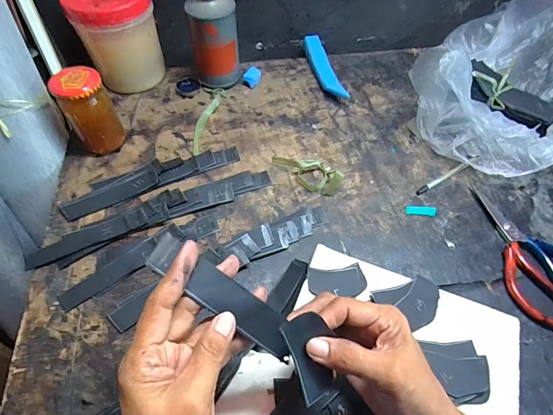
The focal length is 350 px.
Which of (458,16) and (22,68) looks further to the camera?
(458,16)

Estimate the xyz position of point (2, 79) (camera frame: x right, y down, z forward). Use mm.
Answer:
(-323, -150, 409)

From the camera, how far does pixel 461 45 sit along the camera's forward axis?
2.117 feet

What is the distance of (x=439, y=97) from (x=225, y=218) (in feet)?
1.12

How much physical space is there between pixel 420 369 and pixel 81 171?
0.48 meters

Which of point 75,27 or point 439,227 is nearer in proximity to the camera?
point 439,227

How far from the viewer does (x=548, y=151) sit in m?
0.46

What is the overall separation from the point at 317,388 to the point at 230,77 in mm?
496

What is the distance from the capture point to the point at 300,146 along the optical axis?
20.72 inches

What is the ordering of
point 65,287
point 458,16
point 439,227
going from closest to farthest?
point 65,287 < point 439,227 < point 458,16

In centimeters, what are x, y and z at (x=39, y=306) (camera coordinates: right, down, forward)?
(-25.8, 10.7, 37.9)

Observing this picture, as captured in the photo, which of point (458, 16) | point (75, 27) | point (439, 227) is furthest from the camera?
point (458, 16)

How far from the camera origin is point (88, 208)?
1.473 feet

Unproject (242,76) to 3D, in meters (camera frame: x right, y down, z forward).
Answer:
(-0.060, -0.228, 0.606)

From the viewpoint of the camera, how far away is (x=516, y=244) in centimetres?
42.9

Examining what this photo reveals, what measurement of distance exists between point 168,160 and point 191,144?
1.69 inches

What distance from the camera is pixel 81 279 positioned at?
39.8 cm

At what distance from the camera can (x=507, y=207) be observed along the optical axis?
1.544ft

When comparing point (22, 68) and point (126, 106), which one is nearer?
point (22, 68)

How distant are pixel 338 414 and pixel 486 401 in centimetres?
13.8

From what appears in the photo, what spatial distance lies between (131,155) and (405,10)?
556 mm

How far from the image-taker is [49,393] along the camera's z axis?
13.08 inches

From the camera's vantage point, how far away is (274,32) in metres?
0.65
